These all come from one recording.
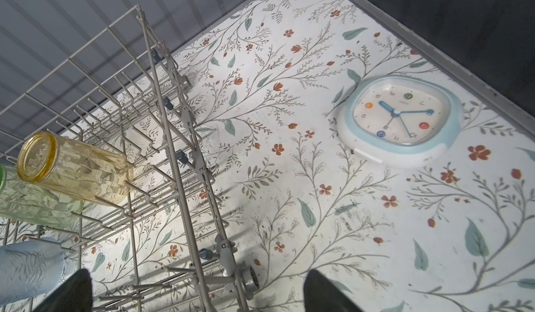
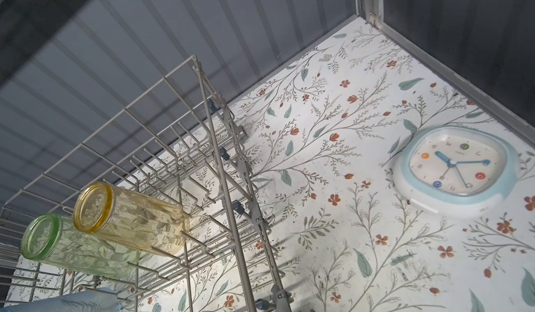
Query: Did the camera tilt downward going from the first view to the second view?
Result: No
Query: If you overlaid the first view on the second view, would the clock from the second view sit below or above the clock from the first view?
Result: Below
